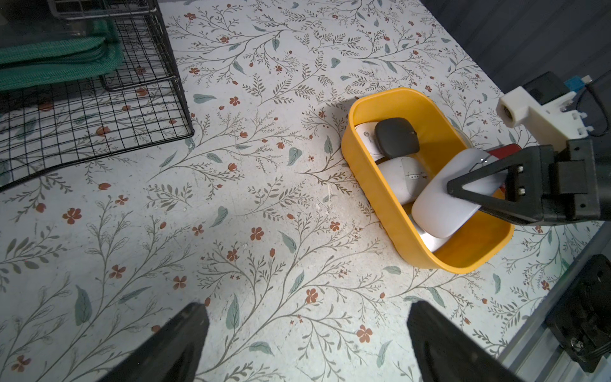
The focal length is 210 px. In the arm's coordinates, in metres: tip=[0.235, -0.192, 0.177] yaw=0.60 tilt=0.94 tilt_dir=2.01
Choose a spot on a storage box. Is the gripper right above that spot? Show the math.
Storage box: at (373, 198)
Going straight down, the gripper lands at: (276, 305)
Gap right in the image ≈ 0.124 m
Gap up in the image ≈ 0.123 m
Image right, in the arm's axes = (cos(yaw), sin(yaw)) = (cos(0.60), sin(0.60)) = (0.825, 0.565)
Image up, in the arm's axes = (-sin(yaw), cos(yaw)) = (-0.565, 0.825)
Move = gap right * image right + gap up * image up = 0.124 * (0.825, 0.565) + 0.123 * (-0.565, 0.825) = (0.033, 0.172) m
New position = tip + move = (0.235, -0.192) + (0.033, 0.172) = (0.268, -0.020) m
Length of the move = sqrt(0.033^2 + 0.172^2) = 0.175 m
Lined up (within 0.02 m)? 0.175 >= 0.02, so no
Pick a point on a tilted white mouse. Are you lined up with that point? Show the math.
Tilted white mouse: at (439, 201)
Going straight down, the gripper lands at: (276, 305)
Gap right in the image ≈ 0.183 m
Gap up in the image ≈ 0.103 m
Image right, in the arm's axes = (cos(yaw), sin(yaw)) = (cos(0.60), sin(0.60)) = (0.825, 0.565)
Image up, in the arm's axes = (-sin(yaw), cos(yaw)) = (-0.565, 0.825)
Move = gap right * image right + gap up * image up = 0.183 * (0.825, 0.565) + 0.103 * (-0.565, 0.825) = (0.093, 0.188) m
New position = tip + move = (0.235, -0.192) + (0.093, 0.188) = (0.328, -0.004) m
Length of the move = sqrt(0.093^2 + 0.188^2) = 0.210 m
Lined up (within 0.02 m)? 0.210 >= 0.02, so no
